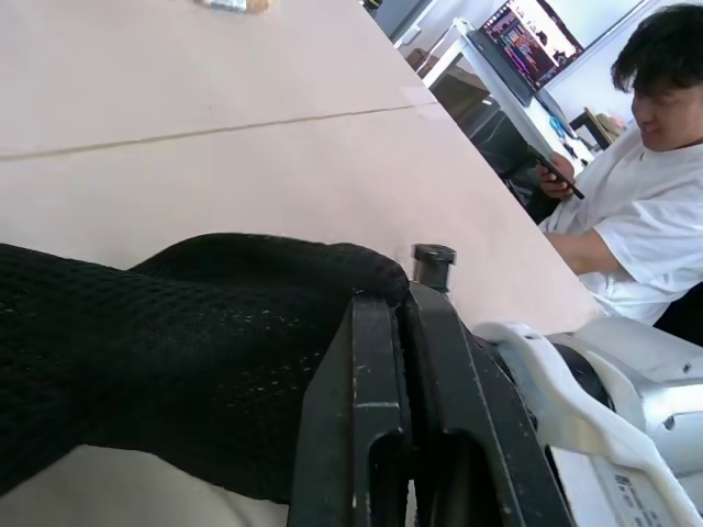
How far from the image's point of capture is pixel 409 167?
415 mm

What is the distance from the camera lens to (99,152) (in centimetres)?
20.1

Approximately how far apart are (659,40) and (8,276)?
1.103 meters

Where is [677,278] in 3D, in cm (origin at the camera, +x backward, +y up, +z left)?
(-87.6, -2.7, -67.0)

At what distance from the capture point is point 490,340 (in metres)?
0.162

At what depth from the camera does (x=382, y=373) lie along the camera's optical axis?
0.211 feet

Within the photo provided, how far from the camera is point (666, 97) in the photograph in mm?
849

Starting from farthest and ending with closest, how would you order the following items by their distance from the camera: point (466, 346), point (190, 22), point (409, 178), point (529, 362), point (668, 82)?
point (668, 82), point (409, 178), point (190, 22), point (529, 362), point (466, 346)

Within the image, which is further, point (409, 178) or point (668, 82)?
point (668, 82)

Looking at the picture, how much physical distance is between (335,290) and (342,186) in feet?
0.765

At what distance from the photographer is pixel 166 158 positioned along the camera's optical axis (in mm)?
225

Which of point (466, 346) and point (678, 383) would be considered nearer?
point (466, 346)

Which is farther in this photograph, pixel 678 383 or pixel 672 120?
pixel 672 120

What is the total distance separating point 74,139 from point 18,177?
0.034 meters

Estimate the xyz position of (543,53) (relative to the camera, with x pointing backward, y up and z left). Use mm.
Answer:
(-1273, 634, -572)

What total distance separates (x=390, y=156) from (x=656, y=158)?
77.3 centimetres

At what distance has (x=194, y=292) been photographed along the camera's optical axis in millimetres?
102

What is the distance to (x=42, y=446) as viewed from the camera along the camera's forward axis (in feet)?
0.300

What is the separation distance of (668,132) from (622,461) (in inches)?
39.95

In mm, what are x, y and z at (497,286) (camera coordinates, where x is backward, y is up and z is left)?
(-401, -19, -135)

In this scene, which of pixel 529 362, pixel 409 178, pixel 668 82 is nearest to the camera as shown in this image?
pixel 529 362

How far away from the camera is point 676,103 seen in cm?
84.8

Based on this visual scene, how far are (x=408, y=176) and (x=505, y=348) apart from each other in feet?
0.898
